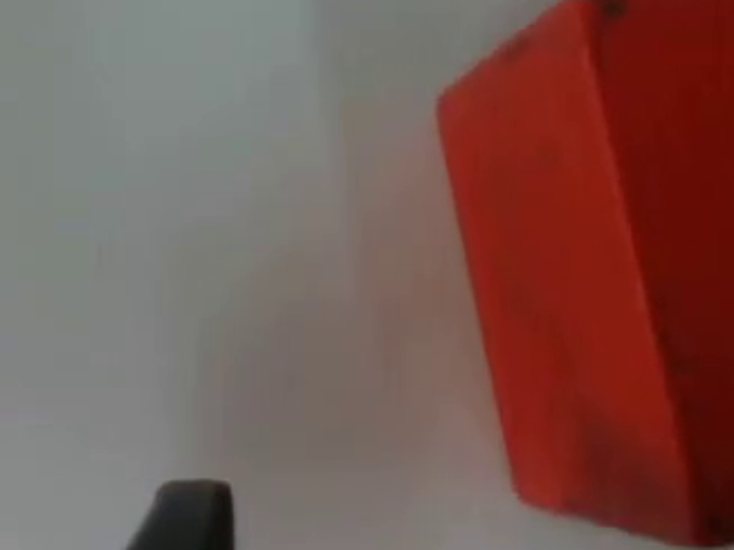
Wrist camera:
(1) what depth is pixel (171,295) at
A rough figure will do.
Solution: 16 cm
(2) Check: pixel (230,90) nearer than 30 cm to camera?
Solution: Yep
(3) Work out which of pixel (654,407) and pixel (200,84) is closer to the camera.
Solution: Pixel (654,407)
